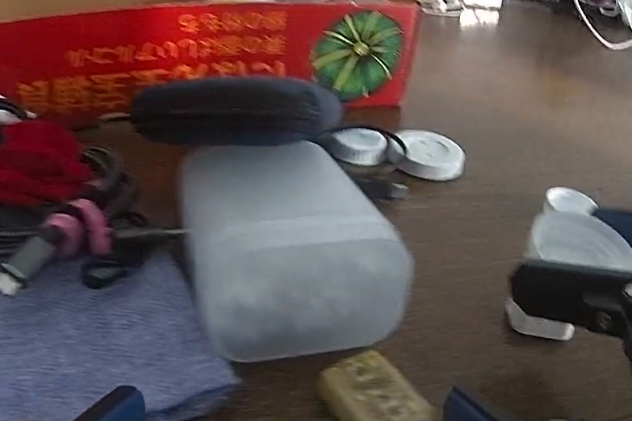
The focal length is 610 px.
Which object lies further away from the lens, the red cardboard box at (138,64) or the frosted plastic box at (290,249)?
The red cardboard box.
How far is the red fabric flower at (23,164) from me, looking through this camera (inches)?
8.9 in.
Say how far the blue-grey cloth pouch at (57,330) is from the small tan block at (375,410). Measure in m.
0.110 m.
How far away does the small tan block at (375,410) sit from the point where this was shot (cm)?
17.4 cm.
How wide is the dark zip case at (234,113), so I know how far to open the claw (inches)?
1.0 in.
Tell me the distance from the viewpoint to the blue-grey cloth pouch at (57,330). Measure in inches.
7.7 in.
